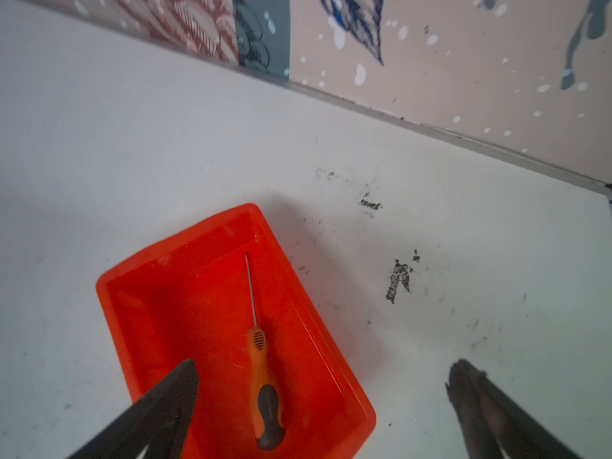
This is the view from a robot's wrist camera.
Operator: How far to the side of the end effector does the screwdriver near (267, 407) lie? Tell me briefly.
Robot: Something like 45 mm left.
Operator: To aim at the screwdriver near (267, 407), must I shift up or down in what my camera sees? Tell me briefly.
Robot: Shift down.
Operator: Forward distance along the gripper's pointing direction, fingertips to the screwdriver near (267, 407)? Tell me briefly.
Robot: Around 56 mm forward.
